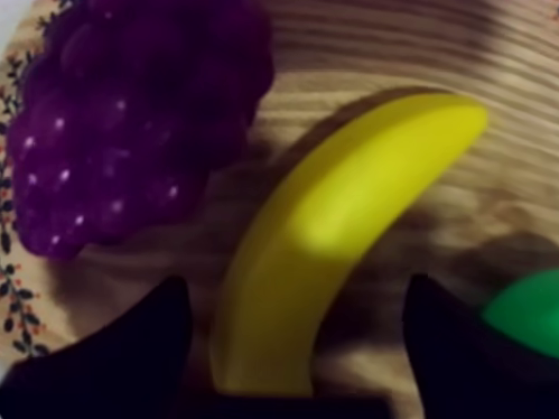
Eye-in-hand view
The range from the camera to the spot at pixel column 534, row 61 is 12.7 cm.
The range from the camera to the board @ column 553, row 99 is 12.9 cm.
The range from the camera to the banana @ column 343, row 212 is 11.2 cm.
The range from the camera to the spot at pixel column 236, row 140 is 11.5 cm.
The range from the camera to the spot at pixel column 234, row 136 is 11.3 cm.
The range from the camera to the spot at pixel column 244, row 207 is 14.7 cm.
